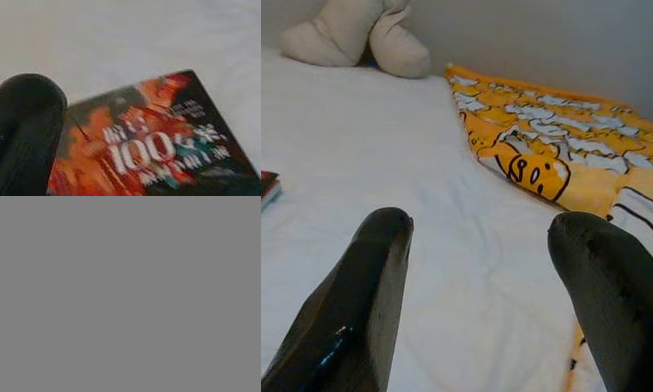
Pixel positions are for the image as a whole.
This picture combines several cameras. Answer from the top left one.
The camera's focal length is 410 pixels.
From the viewpoint of this photo, point (13, 123) is 7.8 centimetres away.
The camera is separated from point (235, 165) by 27.8 centimetres.
In this image, the depth of point (240, 175) is roughly 27.2 centimetres.
From where the picture was taken, point (168, 62) is about 38.4 centimetres away.
